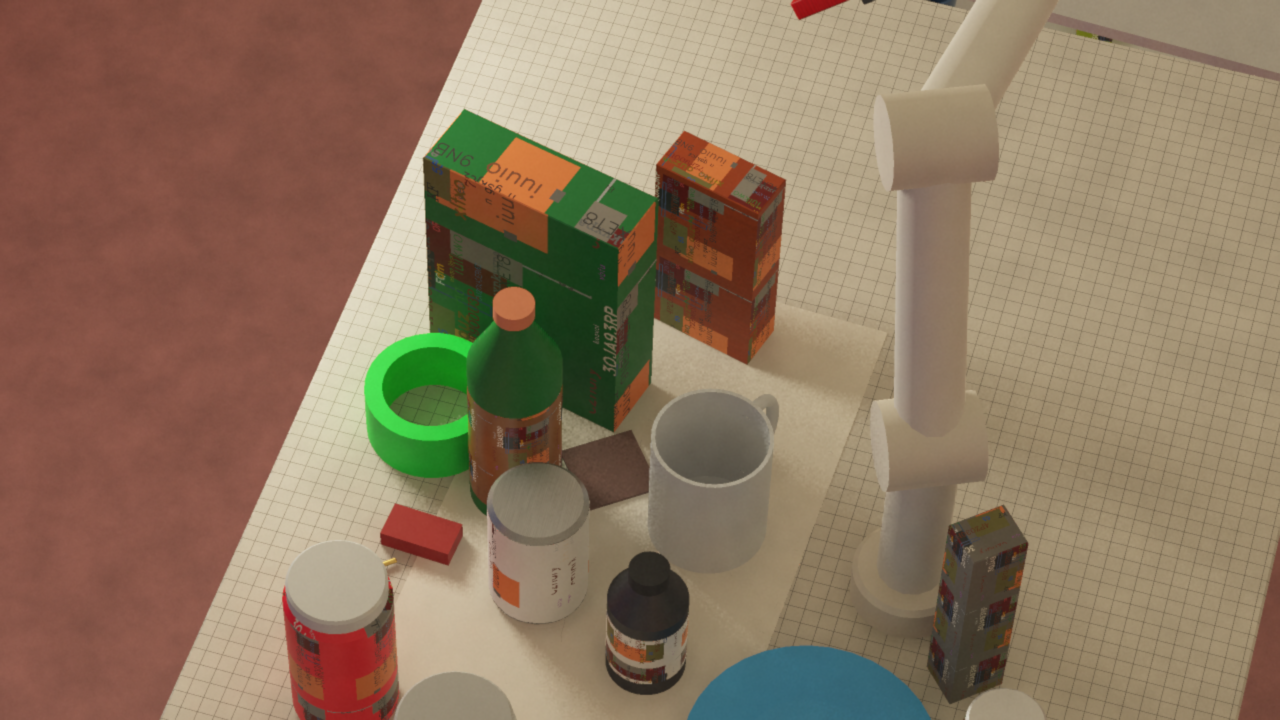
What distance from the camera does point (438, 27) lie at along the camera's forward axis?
4169mm

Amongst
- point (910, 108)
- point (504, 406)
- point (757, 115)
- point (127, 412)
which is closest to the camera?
point (910, 108)

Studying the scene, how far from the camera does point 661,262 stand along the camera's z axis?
2.74 m

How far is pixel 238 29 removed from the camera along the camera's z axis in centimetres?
416.0

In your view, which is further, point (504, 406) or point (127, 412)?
point (127, 412)

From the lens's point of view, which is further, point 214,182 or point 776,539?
point 214,182

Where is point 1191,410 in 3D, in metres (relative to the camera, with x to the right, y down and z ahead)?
(0.429, 0.039, 2.756)

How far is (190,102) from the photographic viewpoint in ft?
13.41

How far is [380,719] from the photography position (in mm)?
2547

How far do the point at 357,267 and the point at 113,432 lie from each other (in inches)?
13.45

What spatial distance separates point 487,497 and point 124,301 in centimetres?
133.9

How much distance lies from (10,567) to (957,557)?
1504 mm

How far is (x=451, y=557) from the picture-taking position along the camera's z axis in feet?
8.70

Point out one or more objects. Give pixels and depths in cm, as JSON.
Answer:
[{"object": "can", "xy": [538, 542], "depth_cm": 253.4}, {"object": "box", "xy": [717, 246], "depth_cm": 268.4}]

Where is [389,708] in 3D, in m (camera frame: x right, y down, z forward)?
(-0.180, 0.251, 2.550)

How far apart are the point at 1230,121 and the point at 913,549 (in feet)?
1.93

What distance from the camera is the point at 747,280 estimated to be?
2693mm

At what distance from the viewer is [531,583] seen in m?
2.57
